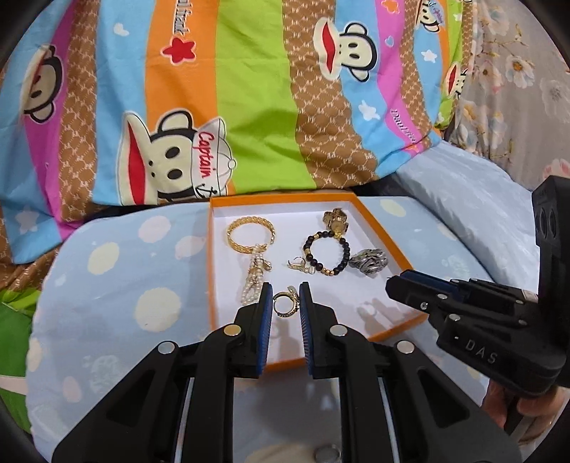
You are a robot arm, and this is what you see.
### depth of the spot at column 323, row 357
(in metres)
Depth: 0.065 m.

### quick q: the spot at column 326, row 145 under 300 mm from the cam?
No

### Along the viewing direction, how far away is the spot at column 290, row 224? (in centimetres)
28.4 cm from the camera.

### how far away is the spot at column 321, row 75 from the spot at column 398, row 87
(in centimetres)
They're about 28.9 cm apart.

